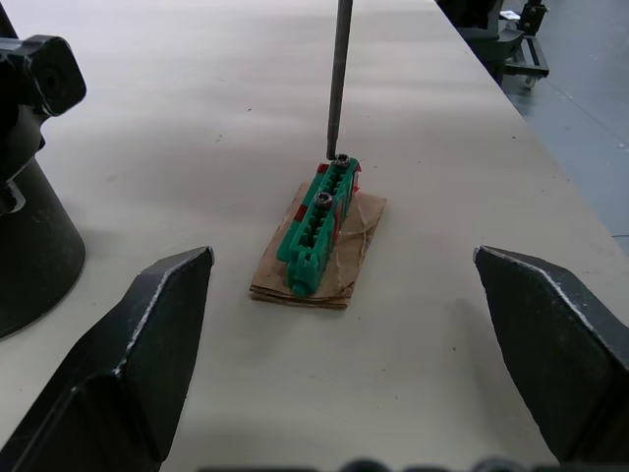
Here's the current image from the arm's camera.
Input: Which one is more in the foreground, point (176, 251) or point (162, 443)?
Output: That's point (162, 443).
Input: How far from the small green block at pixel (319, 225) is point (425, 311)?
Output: roughly 3.7 centimeters
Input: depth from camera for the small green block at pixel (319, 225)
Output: Approximately 10.8 centimeters.
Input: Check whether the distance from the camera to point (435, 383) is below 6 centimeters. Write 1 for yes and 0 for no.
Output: 0
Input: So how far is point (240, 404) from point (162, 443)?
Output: Straight line: 2.6 centimeters.
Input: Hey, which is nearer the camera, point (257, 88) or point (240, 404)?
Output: Point (240, 404), I think.
